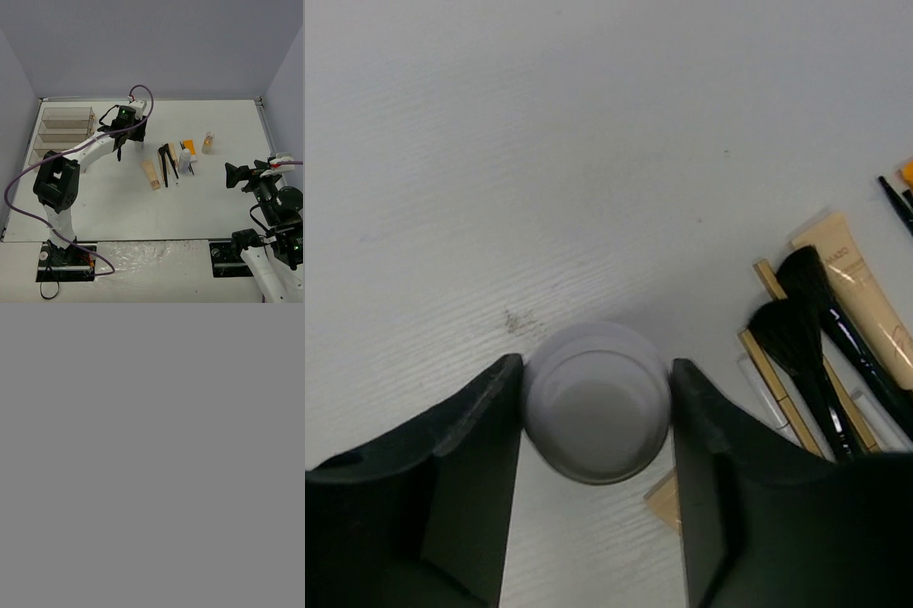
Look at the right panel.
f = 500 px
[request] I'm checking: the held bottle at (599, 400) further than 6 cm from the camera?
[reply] Yes
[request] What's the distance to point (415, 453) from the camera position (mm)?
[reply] Close to 77 mm.
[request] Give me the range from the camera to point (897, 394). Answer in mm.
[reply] That's 249 mm.
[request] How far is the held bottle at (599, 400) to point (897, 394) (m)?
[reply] roughly 0.199 m
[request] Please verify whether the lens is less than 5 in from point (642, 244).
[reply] No
